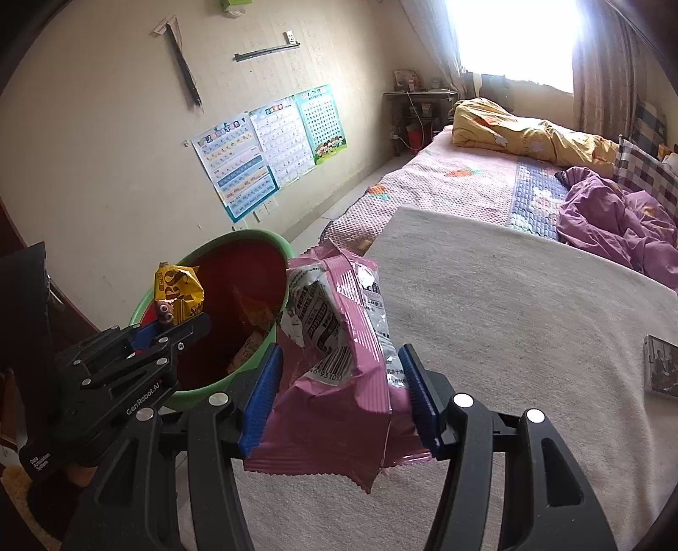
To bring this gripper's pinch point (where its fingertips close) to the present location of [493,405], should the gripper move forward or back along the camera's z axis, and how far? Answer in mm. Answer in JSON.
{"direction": "forward", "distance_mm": 39}

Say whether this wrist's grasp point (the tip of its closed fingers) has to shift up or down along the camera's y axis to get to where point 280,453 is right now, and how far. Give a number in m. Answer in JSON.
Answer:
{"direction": "down", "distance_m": 0.033}

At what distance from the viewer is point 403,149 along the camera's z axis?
2.40 m

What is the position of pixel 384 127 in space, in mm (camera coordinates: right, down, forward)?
(421, -1543, 2169)

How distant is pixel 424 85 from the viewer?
1990 millimetres

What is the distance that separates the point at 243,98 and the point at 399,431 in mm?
1603

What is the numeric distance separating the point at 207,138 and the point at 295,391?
4.685 ft

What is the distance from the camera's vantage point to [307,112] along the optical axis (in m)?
1.48

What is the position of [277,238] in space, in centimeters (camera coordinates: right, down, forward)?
(-7.0, -5.3, 28.1)

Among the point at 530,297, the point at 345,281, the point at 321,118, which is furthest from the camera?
the point at 321,118

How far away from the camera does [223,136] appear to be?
3.694 ft

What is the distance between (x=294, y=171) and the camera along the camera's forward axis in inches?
63.13

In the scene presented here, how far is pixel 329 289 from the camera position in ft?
0.38

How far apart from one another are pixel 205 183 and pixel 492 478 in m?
1.49

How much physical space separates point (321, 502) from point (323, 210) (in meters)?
1.94

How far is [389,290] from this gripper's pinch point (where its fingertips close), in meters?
0.16

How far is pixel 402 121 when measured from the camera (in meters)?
2.27

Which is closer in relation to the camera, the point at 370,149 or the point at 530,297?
the point at 530,297

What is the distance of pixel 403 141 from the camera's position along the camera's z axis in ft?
7.61

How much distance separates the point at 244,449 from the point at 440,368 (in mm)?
184

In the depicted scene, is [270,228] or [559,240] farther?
[270,228]

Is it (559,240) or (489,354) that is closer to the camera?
(489,354)

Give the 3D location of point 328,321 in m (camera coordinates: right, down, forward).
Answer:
(-0.006, 0.015, 0.112)

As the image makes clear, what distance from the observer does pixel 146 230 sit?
3.223 feet

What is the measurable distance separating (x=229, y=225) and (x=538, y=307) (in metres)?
1.49

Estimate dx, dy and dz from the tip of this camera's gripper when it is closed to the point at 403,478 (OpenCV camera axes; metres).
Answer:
(0.045, 0.106, 0.021)

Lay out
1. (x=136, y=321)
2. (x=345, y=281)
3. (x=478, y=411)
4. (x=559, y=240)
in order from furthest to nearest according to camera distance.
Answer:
(x=559, y=240)
(x=136, y=321)
(x=345, y=281)
(x=478, y=411)
